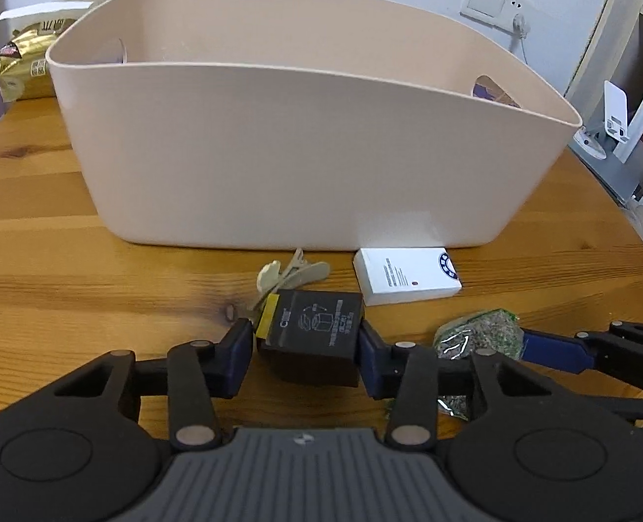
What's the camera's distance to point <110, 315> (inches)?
Around 6.7 in.
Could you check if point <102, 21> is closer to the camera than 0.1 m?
No.
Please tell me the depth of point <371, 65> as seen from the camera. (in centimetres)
Around 31.0 cm.
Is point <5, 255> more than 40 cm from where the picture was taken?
No.
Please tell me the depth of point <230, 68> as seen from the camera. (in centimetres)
Around 11.1 cm.
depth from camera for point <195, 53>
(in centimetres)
Around 27.1 cm.
